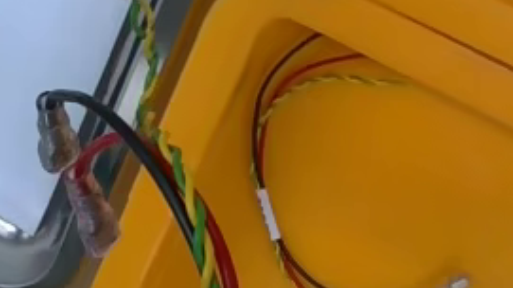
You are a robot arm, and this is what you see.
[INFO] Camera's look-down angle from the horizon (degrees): 68
